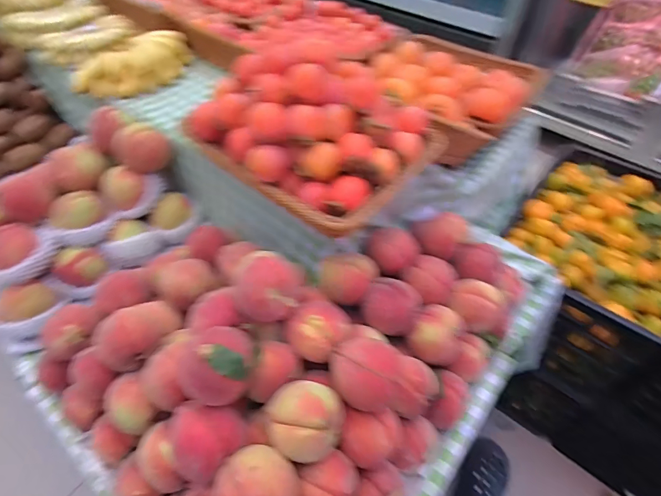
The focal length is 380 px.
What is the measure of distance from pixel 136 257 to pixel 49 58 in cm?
42.2

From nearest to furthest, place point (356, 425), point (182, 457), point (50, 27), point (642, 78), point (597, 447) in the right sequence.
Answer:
point (182, 457) → point (356, 425) → point (50, 27) → point (597, 447) → point (642, 78)

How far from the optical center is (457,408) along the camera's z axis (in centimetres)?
49.8

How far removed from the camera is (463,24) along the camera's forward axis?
1561mm

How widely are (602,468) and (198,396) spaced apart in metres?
0.978

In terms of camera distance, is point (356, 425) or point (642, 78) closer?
point (356, 425)

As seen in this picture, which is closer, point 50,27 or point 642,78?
point 50,27

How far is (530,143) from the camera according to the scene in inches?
32.70

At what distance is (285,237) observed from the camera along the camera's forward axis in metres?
0.597

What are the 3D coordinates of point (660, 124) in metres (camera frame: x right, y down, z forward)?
(1.306, -0.488, 1.494)

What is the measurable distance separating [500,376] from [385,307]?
0.723 ft

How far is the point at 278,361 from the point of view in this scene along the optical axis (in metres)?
0.423

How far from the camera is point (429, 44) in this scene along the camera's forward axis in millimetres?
871

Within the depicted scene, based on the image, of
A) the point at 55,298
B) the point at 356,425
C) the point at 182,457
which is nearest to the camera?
the point at 182,457

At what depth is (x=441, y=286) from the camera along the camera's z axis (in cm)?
51.2

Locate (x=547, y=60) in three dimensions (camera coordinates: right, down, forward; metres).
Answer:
(0.913, -0.791, 1.601)

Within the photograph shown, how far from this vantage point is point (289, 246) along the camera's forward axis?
0.603 metres

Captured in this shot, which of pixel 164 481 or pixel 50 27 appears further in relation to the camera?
pixel 50 27

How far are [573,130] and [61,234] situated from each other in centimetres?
168.6

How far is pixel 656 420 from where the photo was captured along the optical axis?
728mm

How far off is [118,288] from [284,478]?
1.129 feet

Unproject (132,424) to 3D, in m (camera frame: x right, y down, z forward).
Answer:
(-0.225, 0.200, 0.440)
